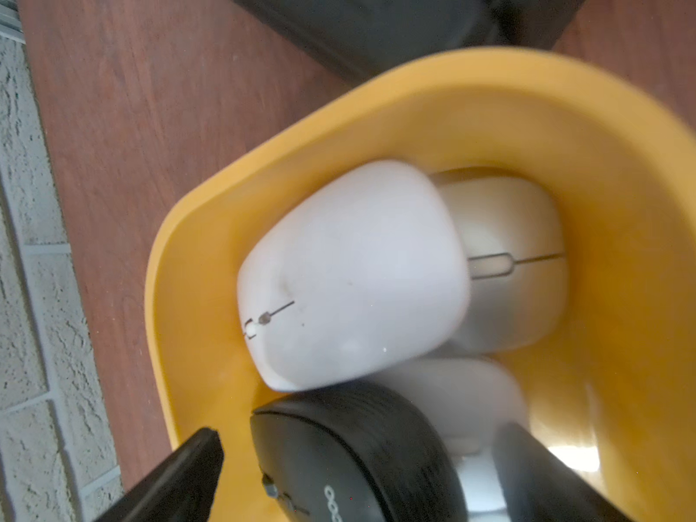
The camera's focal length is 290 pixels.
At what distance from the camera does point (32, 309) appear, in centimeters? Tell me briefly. The camera is 34.5 cm from point (32, 309).
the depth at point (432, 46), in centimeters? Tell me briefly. That's 6.3 cm.
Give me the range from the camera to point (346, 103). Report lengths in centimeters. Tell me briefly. It's roughly 6.9 cm from the lens.
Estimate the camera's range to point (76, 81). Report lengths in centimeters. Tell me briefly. I'd estimate 27.6 cm.
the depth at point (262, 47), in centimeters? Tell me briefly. Maybe 16.7 cm.
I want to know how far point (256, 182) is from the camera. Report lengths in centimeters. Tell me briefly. Estimated at 8.9 cm.
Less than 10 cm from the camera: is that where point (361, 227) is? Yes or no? Yes.
